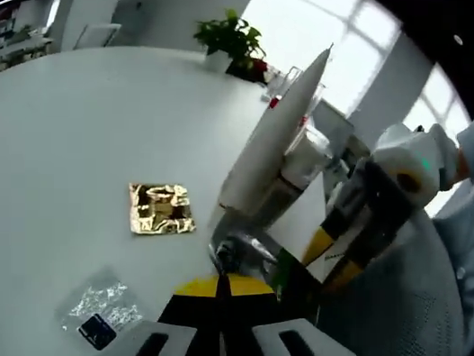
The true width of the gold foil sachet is 61 millimetres.
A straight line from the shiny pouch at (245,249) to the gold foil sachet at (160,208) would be 90 millimetres long.
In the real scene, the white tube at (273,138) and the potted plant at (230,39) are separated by 919 millimetres, point to point.
